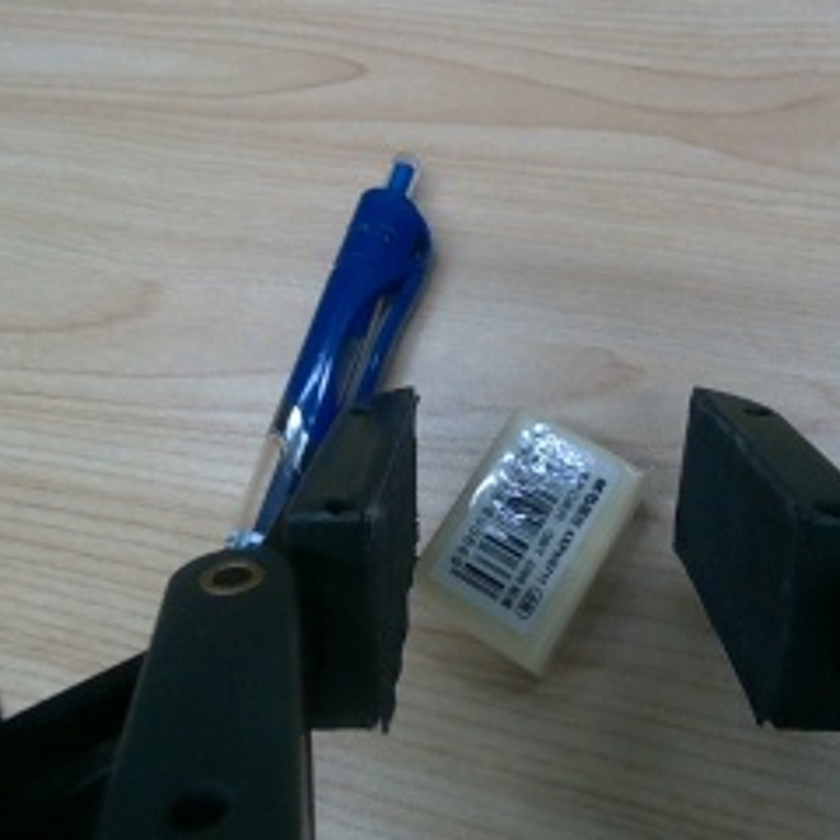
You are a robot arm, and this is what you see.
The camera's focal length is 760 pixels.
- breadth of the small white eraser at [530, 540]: 2.2 cm
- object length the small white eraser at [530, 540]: 3.1 cm
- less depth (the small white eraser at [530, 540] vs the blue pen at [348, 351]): the small white eraser
